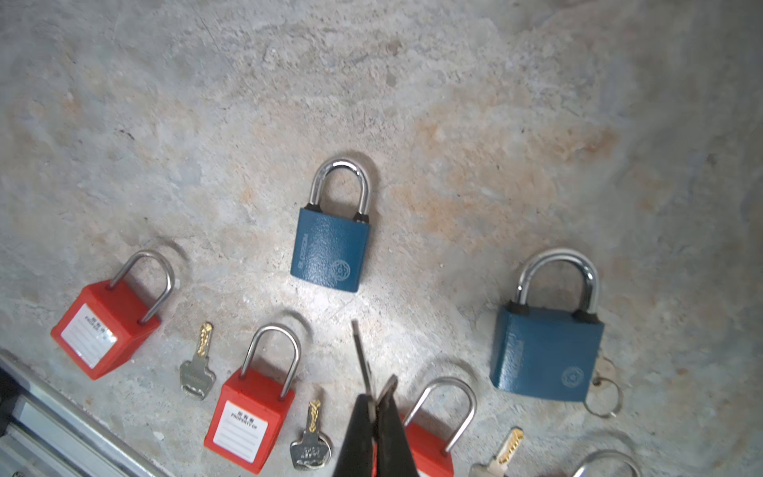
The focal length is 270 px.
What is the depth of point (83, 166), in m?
0.161
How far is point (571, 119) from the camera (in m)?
0.123
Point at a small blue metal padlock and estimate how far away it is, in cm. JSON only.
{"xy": [330, 252], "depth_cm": 13.5}
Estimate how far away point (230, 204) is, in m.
0.153
